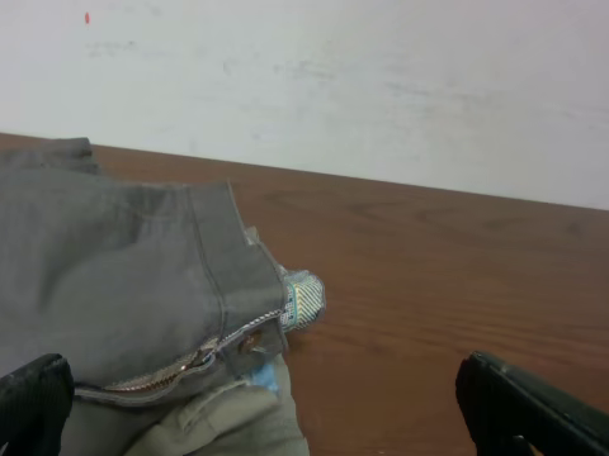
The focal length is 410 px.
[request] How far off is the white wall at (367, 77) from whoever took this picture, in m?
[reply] Approximately 0.575 meters
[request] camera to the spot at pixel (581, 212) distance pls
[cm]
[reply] Approximately 71.2 centimeters
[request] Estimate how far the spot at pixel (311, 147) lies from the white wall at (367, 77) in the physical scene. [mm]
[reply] Approximately 123 millimeters
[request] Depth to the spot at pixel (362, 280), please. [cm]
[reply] Approximately 42.3 centimeters
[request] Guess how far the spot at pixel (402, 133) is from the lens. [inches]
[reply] Approximately 24.5 inches
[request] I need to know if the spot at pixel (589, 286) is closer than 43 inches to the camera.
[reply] Yep
